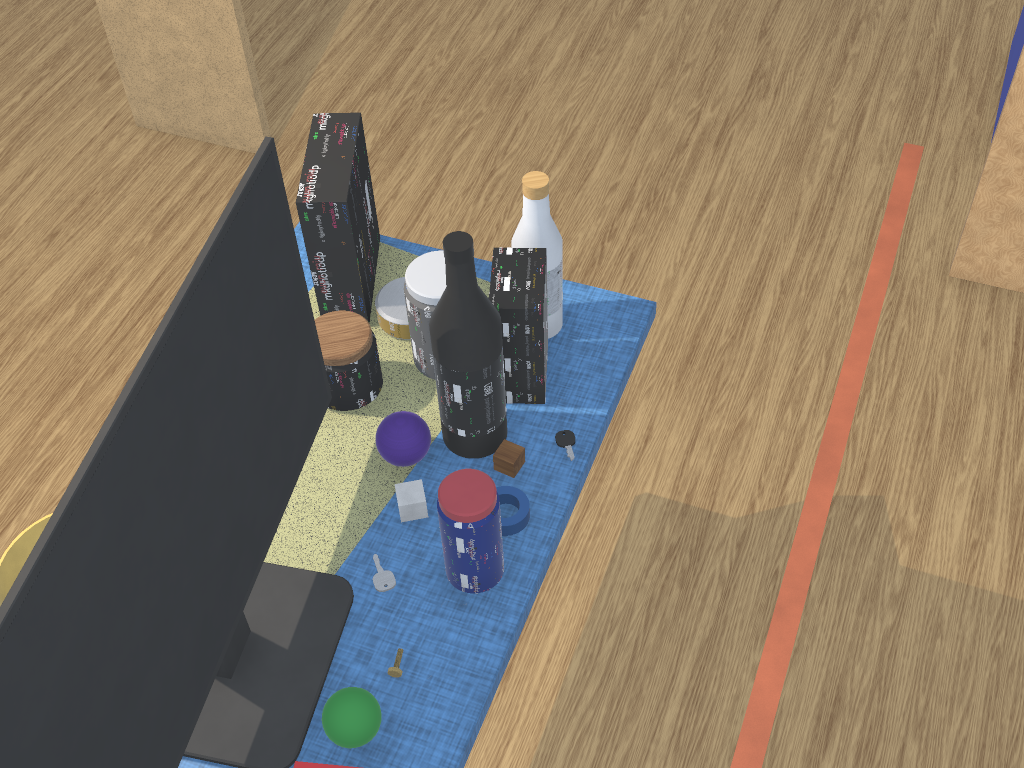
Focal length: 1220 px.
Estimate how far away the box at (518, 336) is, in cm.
146.4
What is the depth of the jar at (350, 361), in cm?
144.4
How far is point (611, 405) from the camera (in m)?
1.443
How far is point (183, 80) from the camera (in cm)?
317.4
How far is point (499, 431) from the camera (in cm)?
138.2
